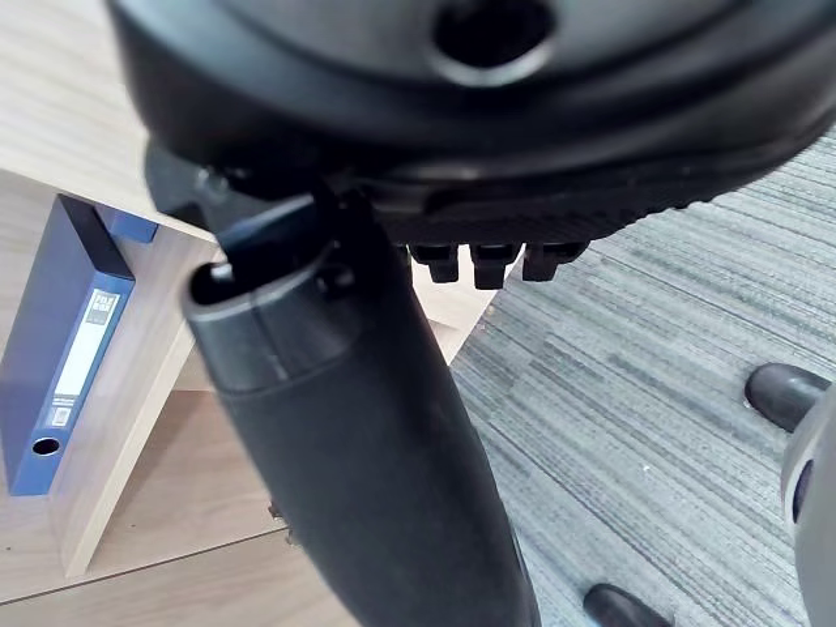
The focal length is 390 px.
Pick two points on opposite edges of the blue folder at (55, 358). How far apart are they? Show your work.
Actual size ≈ 34.1 cm
Edges: (11, 492), (101, 219)
Apparent size = √((101 − 11)² + (492 − 219)²) = 287 px
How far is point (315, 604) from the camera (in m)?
0.58
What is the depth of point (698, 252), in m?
0.55
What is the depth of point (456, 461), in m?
0.07
